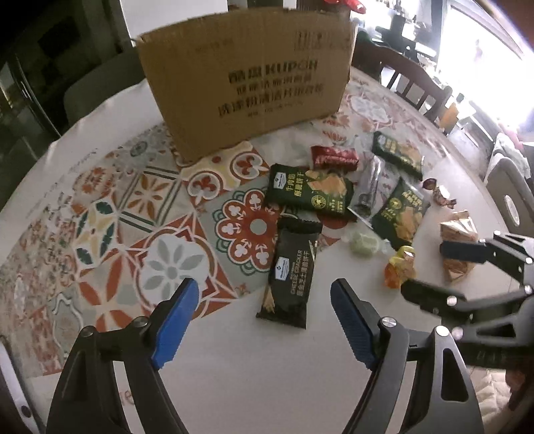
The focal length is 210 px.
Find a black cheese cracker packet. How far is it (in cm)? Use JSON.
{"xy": [286, 294], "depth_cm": 15.0}
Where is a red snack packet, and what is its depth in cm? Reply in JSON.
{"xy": [325, 157], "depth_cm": 19.9}
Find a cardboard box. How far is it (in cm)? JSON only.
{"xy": [232, 77], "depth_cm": 14.8}
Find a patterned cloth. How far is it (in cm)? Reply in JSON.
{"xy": [142, 222], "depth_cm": 19.1}
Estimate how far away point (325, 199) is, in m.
0.184
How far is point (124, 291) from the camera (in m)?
0.160
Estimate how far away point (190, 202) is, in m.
0.199
